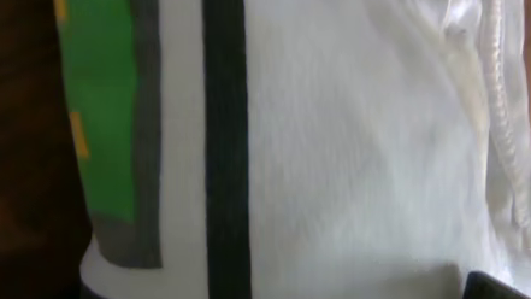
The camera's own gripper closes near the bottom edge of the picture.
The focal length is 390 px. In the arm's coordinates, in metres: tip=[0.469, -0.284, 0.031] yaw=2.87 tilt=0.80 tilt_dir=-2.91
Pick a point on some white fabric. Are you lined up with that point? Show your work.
White fabric: pixel (400, 201)
Where the gripper would land if lowered vertically: (282, 294)
Error right in the picture: about 0.034 m
Error up in the picture: about 0.020 m
Picture right, in the arm's axes = (cos(yaw), sin(yaw)) = (cos(2.87), sin(2.87)) = (-0.963, 0.268)
Picture up, in the arm's axes = (-sin(yaw), cos(yaw)) = (-0.268, -0.963)
Move = error right * picture right + error up * picture up = 0.034 * (-0.963, 0.268) + 0.020 * (-0.268, -0.963) = (-0.038, -0.010) m
Goal = tip + move = (0.469, -0.284) + (-0.038, -0.010) = (0.431, -0.294) m
Length of the move = sqrt((-0.038)^2 + (-0.010)^2) = 0.039 m
Lined up (within 0.02 m)? 0.039 >= 0.02, so no
